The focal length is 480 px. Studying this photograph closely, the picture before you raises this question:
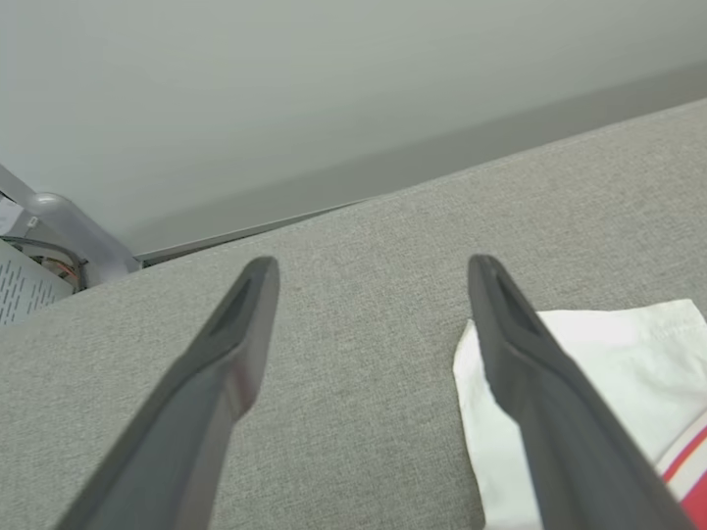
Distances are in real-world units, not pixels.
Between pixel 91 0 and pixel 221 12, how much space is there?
3.76 inches

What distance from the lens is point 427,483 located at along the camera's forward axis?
0.783 ft

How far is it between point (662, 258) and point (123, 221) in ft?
1.86

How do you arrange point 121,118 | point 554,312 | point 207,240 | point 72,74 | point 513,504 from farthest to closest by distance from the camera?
point 207,240 > point 121,118 > point 72,74 > point 554,312 > point 513,504

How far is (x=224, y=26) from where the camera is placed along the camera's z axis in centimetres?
38.6

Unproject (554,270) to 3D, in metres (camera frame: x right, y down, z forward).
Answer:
(0.120, 0.003, 0.285)

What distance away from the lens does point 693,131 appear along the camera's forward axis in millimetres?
340

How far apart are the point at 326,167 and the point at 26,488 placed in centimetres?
41.7

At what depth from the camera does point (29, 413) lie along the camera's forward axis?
29.2cm

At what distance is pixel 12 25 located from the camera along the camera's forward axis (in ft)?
1.14

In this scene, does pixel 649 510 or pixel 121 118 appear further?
pixel 121 118

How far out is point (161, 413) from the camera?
0.07m

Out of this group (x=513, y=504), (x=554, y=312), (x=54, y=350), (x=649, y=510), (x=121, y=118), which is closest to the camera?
(x=649, y=510)

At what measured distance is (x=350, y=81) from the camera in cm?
46.2

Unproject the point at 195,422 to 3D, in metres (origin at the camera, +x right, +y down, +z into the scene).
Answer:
(-0.023, 0.023, 0.070)

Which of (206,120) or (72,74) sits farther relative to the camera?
(206,120)

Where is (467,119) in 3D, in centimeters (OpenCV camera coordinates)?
(13.2, -17.0, 54.1)

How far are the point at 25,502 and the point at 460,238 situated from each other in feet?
0.97

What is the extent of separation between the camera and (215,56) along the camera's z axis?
408 mm

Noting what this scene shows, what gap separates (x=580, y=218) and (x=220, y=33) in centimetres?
31.8

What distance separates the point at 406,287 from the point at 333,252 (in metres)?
0.06

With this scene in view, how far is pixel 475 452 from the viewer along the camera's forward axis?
240mm

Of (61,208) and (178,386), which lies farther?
(61,208)
